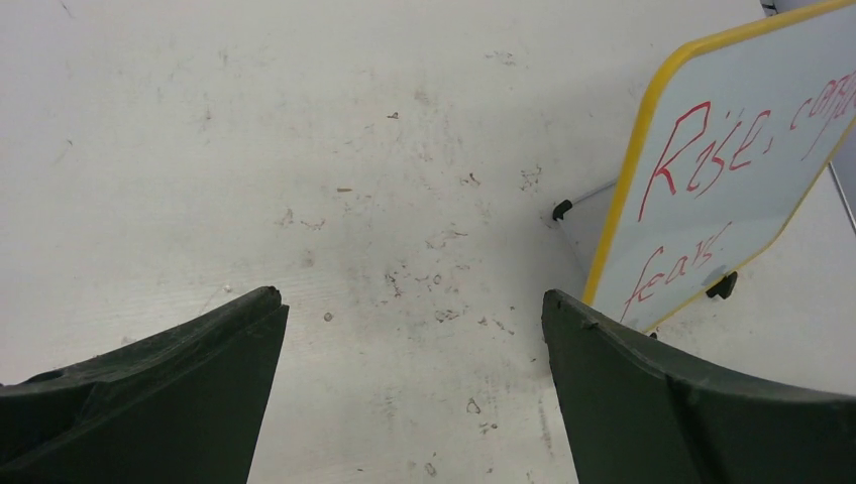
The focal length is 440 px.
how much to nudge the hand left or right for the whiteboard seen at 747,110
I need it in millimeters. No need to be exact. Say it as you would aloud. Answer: two hundred two millimetres right
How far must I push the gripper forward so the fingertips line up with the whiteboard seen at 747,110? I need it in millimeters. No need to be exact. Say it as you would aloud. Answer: one hundred fifty-five millimetres
